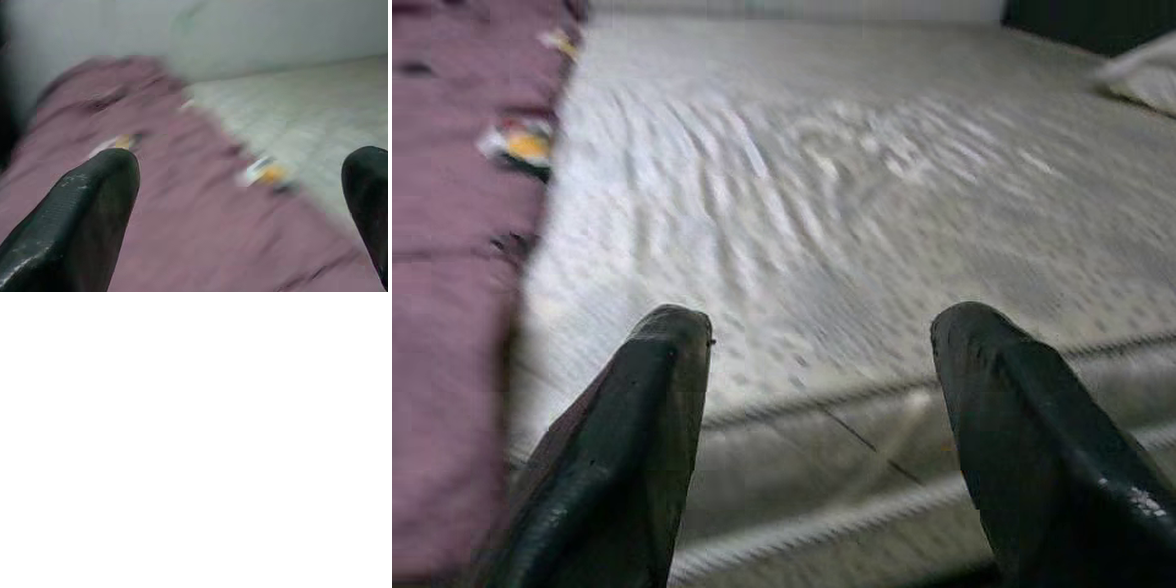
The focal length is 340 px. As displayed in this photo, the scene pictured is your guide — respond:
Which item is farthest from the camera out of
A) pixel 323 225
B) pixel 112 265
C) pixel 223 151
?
pixel 223 151

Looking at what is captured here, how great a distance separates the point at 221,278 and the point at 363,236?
0.219m

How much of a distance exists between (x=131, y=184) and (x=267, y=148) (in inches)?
21.40

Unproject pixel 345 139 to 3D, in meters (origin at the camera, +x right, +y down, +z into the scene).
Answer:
(0.288, -0.012, 0.612)

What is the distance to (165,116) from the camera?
834 millimetres

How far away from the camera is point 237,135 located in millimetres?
712

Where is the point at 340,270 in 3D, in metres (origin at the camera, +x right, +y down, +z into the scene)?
(0.123, 0.105, 0.269)

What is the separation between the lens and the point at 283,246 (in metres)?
0.313

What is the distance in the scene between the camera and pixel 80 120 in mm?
878

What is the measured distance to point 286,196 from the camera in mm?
412

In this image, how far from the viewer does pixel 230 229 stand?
35.7 centimetres

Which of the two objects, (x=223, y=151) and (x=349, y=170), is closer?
(x=349, y=170)

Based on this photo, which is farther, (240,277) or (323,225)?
(323,225)

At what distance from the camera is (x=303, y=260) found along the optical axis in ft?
0.946

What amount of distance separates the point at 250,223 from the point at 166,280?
0.112m

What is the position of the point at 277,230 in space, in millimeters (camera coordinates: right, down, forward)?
(87, 88, 338)

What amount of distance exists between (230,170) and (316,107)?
44.3cm

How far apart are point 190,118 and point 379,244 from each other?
72.6 centimetres

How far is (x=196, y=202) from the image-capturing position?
42.9 centimetres

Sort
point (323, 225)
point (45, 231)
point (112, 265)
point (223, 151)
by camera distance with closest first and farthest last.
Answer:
point (45, 231) < point (112, 265) < point (323, 225) < point (223, 151)

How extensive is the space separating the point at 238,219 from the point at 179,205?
0.088 metres

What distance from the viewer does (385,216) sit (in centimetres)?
7.5
